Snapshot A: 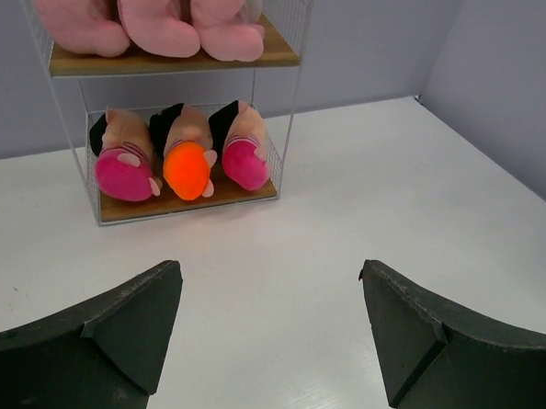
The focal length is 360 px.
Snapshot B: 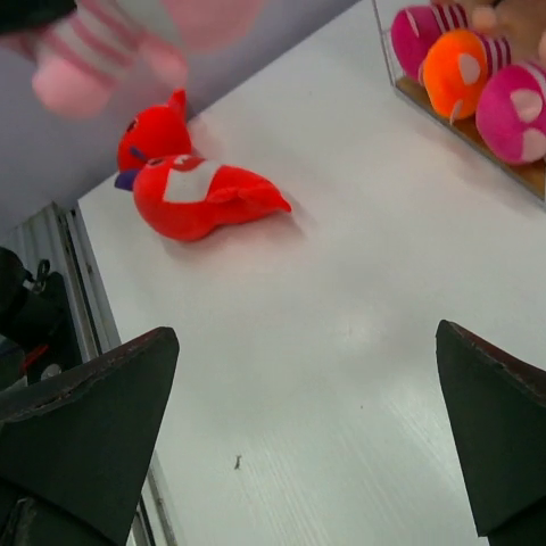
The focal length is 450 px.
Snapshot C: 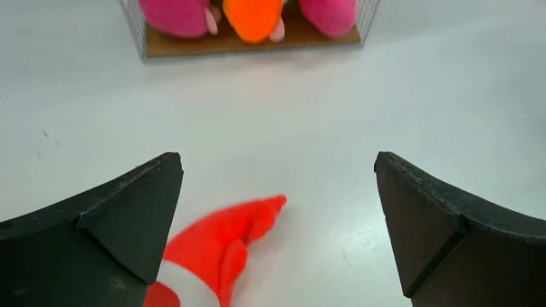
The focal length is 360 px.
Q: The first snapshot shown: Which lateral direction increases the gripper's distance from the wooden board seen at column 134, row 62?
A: right
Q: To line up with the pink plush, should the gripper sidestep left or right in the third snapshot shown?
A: right
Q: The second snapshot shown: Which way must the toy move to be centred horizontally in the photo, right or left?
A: right
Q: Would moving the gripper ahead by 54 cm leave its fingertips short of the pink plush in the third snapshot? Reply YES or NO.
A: NO
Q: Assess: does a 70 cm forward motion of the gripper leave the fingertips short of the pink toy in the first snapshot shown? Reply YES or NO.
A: NO
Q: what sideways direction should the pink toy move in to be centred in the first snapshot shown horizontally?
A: right
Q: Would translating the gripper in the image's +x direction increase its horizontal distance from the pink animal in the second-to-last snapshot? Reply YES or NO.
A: YES
